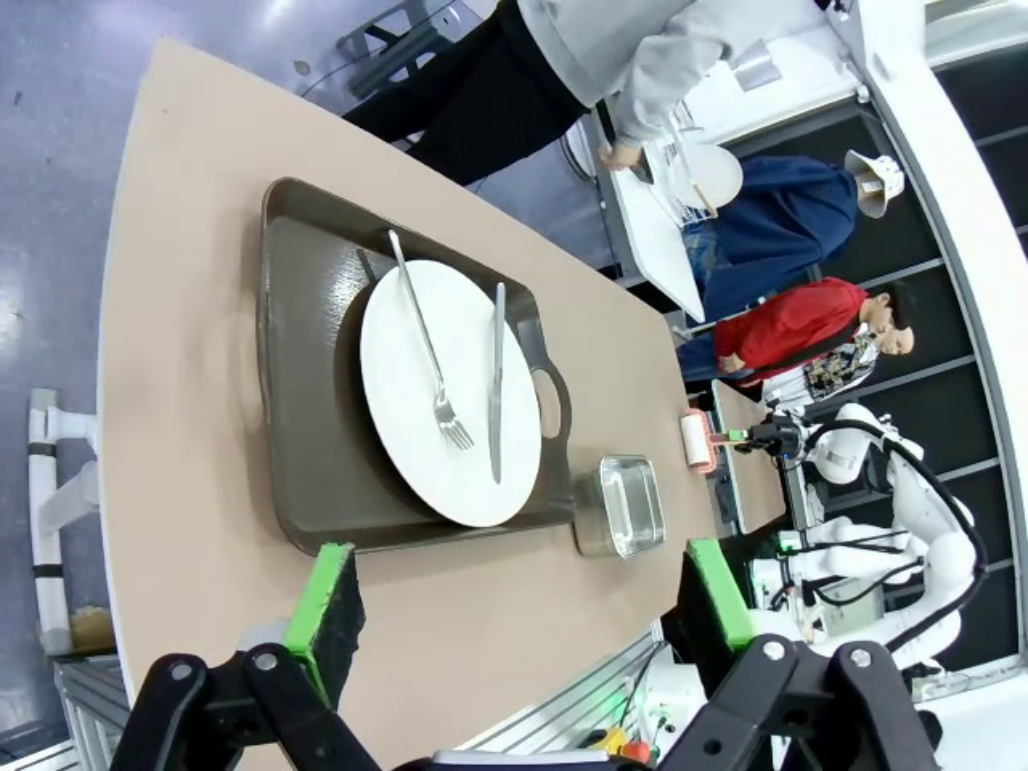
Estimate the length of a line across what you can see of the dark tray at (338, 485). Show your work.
Actual size ≈ 27.9 cm
Edge pixels: (397, 225), (430, 541)
Apparent size = √((430 − 397)² + (541 − 225)²) = 318 px
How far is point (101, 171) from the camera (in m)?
1.070
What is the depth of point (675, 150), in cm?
186.7
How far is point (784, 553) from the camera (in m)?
2.182
